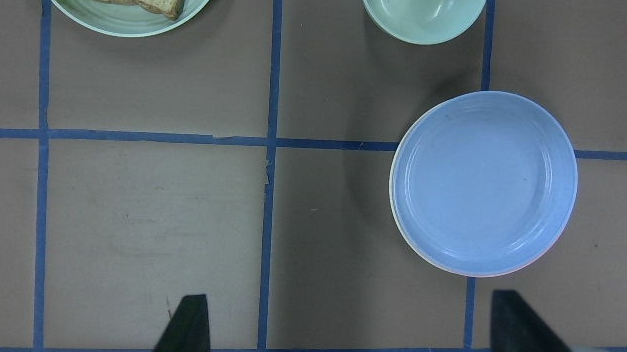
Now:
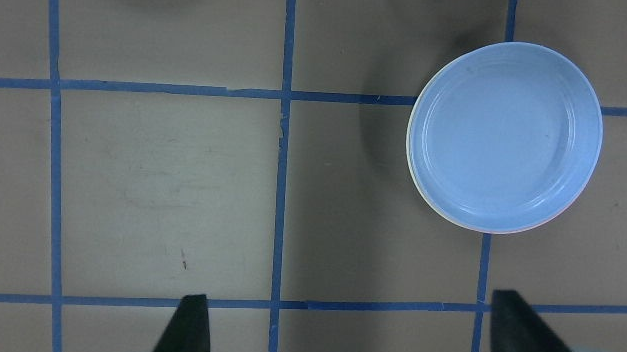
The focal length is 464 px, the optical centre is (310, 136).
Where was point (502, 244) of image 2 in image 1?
[486, 287]
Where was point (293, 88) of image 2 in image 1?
[278, 135]
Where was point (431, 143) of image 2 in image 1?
[413, 188]
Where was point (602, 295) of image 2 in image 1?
[587, 337]
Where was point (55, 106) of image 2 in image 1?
[43, 155]
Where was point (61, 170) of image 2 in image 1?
[46, 219]
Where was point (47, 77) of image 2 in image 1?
[36, 127]
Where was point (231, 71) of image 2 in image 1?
[218, 120]
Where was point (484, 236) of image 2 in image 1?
[468, 280]
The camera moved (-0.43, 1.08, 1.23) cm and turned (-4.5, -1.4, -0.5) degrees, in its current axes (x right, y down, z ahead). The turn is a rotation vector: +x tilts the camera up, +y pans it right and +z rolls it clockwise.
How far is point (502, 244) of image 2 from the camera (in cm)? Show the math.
Match in image 1: (486, 287)
Lens distortion: small
With the camera's turn undone = (486, 287) rotated by (4.5, 1.4, 0.5) degrees = (494, 250)
Parallax in x = 494 - 502 = -8 px, too small to triangulate
Depth by eye ≈ 54.5 cm
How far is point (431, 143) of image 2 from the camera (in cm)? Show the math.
Match in image 1: (413, 188)
Lens distortion: small
With the camera's turn undone = (413, 188) rotated by (4.5, 1.4, 0.5) degrees = (424, 152)
Parallax in y = 152 - 143 = 9 px, too small to triangulate
Depth by eye ≈ 50.9 cm
